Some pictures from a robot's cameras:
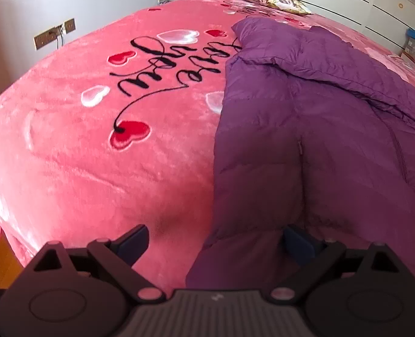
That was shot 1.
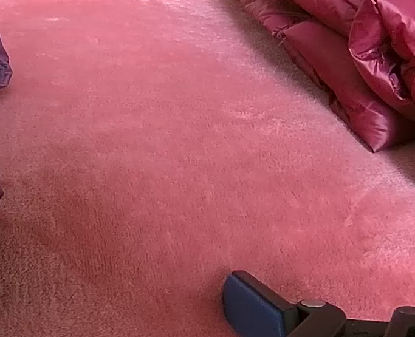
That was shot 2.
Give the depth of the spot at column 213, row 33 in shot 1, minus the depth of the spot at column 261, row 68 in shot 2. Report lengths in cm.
10.0 cm

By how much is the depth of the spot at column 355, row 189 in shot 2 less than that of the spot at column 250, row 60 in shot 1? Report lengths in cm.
5.1 cm

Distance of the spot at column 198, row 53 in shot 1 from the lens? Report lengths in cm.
around 35.6 cm

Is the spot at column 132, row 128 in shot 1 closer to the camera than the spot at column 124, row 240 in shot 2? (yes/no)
no

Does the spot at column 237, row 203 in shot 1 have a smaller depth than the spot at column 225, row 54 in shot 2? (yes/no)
yes

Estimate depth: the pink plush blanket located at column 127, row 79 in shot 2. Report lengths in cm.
around 29.1 cm

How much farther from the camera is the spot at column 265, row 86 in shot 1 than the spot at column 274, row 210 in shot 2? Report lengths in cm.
4.4 cm

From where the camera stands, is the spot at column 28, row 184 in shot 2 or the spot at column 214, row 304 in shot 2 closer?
the spot at column 214, row 304 in shot 2

